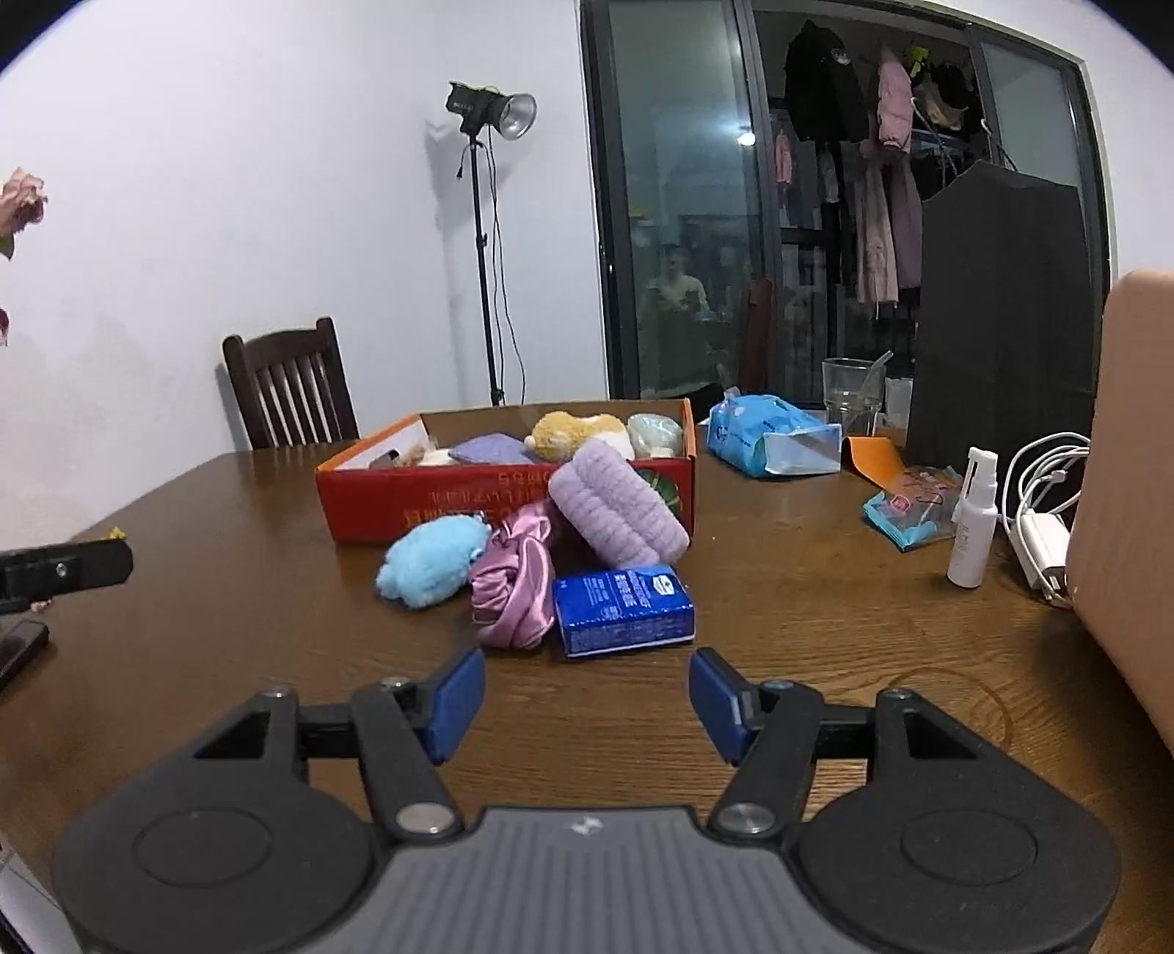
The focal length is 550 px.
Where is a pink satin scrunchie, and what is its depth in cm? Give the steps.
Position in the image: (514, 588)
Endpoints: (471, 570), (555, 575)
Apparent span = √((555 − 471)² + (575 − 570)²) = 84 px
Actual span ≈ 5.0 cm
Depth = focal length × actual span / apparent span = 550 × 5.0 / 84 = 32.7 cm
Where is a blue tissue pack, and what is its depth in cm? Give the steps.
Position in the image: (624, 610)
Endpoints: (557, 619), (691, 600)
Apparent span = √((691 − 557)² + (619 − 600)²) = 135 px
Actual span ≈ 7.5 cm
Depth = focal length × actual span / apparent span = 550 × 7.5 / 135 = 30.6 cm
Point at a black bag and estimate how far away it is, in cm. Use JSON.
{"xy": [1006, 323], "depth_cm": 33.5}
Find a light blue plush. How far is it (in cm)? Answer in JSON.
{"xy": [434, 558], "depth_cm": 35.4}
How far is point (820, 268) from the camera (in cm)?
308.3
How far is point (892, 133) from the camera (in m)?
1.682
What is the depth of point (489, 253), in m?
1.774
